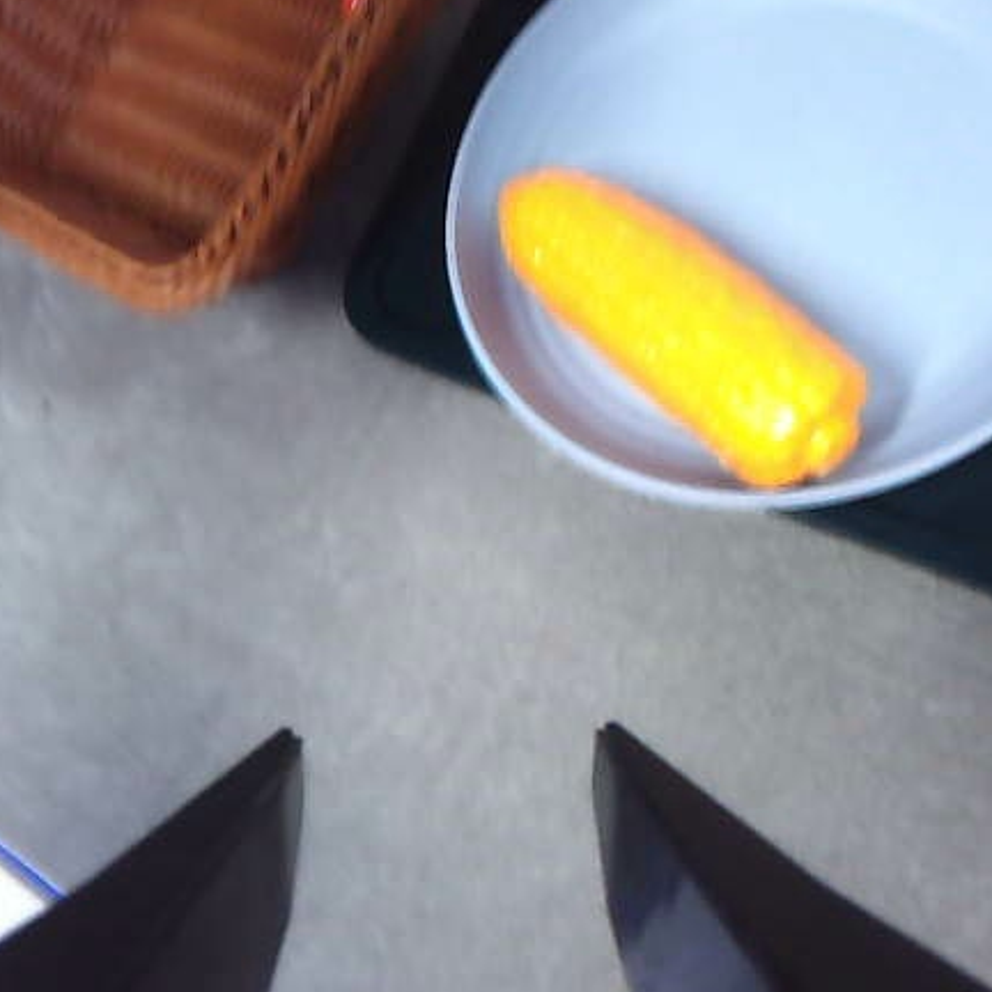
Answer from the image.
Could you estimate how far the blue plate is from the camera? 31.5 centimetres
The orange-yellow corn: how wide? 4.4 centimetres
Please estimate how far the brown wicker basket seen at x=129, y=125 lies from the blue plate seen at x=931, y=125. 30.5 centimetres
